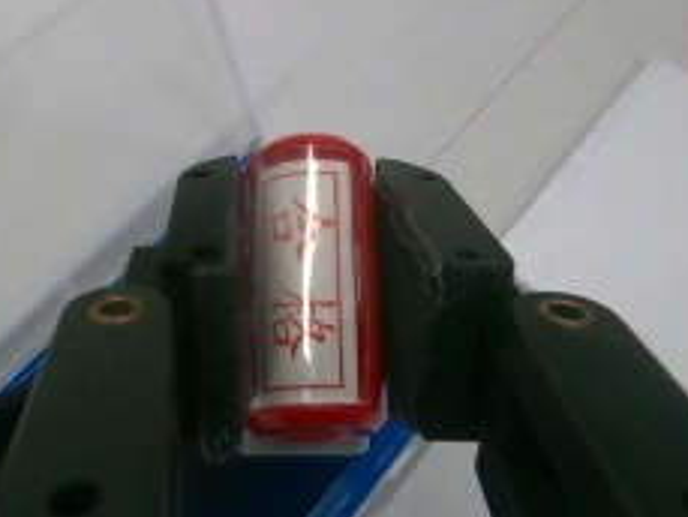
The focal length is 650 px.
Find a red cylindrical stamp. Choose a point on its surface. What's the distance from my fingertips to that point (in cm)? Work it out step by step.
Where the fingertips would meet: at (290, 248), depth ≈ 10.8 cm
Red cylindrical stamp: at (307, 290), depth ≈ 10.2 cm
Forward = object depth - fingertip depth = 10.2 - 10.8 = -0.6 cm
Right of the fingertips ≈ 0.2 cm
Down from the fingertips ≈ 0.7 cm
Total distance = √(forward² + right² + down²) = √((-0.6)² + 0.2² + 0.7²) = 0.9 cm
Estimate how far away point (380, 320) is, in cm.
10.4
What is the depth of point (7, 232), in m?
0.19
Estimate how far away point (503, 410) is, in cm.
8.1
